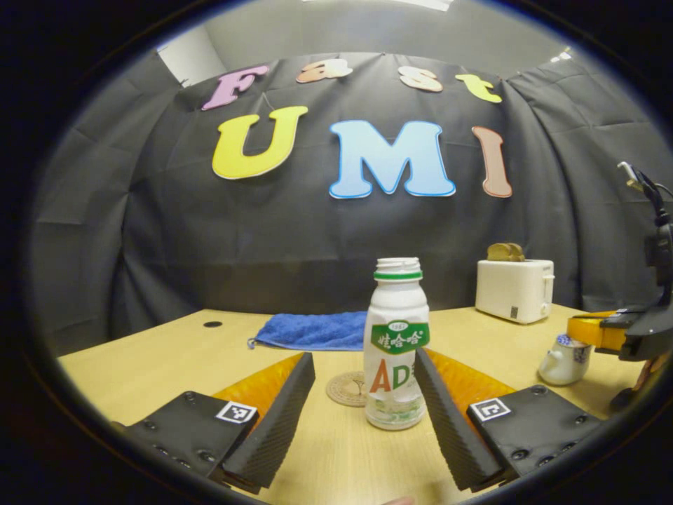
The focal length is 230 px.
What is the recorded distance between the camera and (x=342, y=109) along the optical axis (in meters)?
0.623

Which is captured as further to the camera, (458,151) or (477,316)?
(458,151)

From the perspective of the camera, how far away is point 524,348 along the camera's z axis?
0.259 m

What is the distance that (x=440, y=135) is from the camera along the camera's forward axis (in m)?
0.590

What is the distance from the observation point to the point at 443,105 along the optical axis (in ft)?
1.936

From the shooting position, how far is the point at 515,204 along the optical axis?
56.0cm

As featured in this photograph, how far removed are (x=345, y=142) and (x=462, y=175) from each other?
38.4 cm

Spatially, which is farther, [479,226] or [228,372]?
[479,226]

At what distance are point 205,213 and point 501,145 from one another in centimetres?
109.3

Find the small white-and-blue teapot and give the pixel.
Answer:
(561,358)

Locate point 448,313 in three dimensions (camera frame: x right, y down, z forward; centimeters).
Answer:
(31.0, 19.7, 55.1)

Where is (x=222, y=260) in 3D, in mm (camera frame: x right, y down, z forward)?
(-365, 28, 650)

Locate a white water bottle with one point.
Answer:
[396, 344]

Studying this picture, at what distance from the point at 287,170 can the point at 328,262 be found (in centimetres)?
34.1

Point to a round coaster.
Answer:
(347,387)

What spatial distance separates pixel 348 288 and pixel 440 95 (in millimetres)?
886

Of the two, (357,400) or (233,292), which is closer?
(357,400)

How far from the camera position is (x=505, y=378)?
197 mm

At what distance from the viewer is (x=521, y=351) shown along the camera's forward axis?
0.823ft

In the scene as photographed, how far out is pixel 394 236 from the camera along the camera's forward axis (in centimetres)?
59.7
